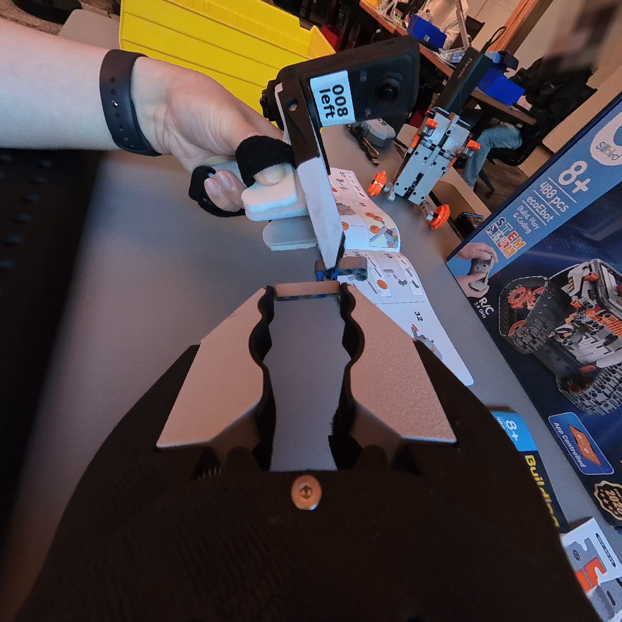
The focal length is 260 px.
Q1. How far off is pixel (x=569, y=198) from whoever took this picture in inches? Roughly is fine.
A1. about 10 inches

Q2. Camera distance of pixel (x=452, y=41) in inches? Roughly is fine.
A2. about 83 inches

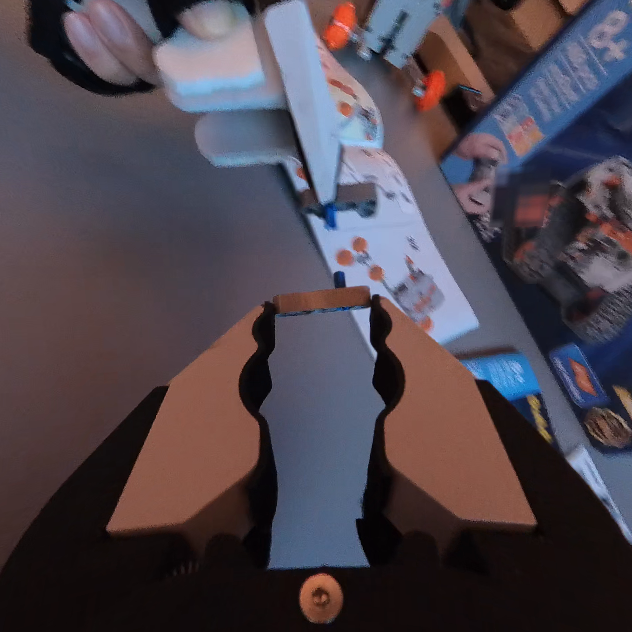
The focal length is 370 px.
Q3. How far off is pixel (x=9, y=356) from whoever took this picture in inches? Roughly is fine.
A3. about 6 inches

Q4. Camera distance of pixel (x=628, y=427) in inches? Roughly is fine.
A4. about 11 inches

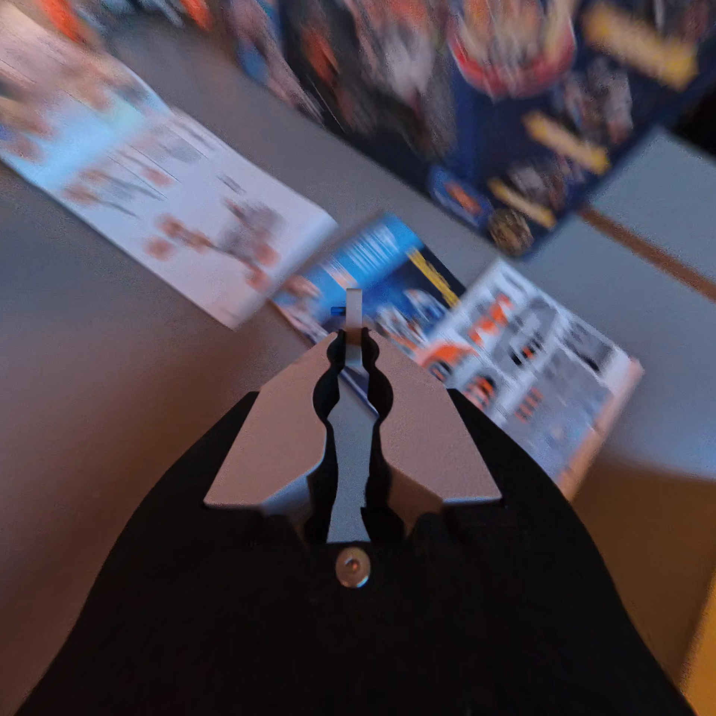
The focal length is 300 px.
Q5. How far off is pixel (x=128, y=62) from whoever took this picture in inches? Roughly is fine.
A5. about 11 inches

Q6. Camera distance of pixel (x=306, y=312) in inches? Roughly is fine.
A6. about 9 inches

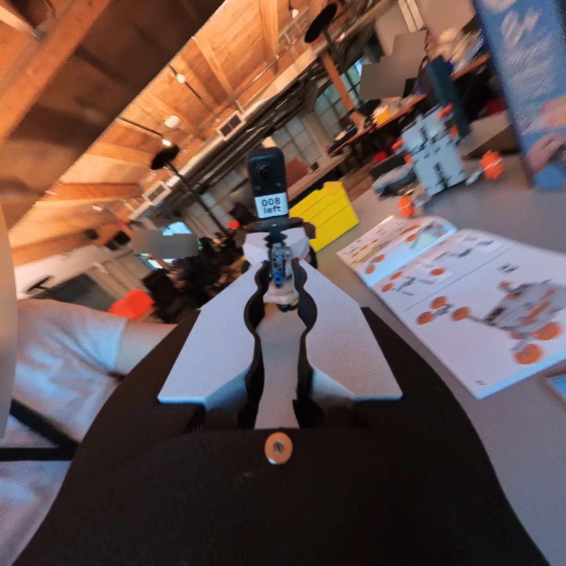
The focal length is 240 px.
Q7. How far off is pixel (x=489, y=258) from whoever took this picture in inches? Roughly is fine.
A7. about 9 inches

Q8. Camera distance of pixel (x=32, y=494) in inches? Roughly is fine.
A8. about 11 inches

